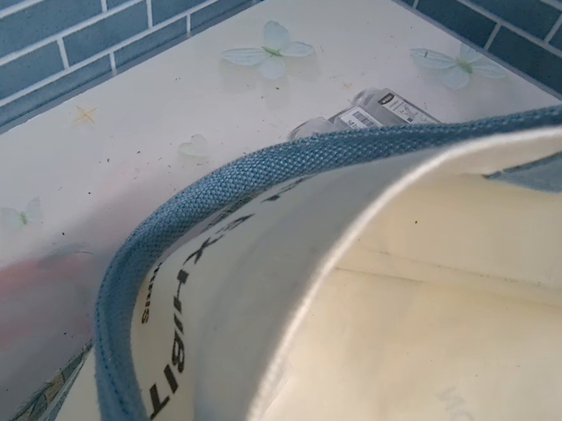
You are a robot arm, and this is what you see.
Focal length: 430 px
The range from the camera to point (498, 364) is 22.8 cm.
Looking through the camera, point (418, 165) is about 8.2 cm away.
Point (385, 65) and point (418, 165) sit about 57.7 cm from each other.
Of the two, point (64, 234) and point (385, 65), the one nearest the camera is point (64, 234).
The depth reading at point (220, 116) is 52.4 cm.
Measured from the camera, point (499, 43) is 72.5 cm away.
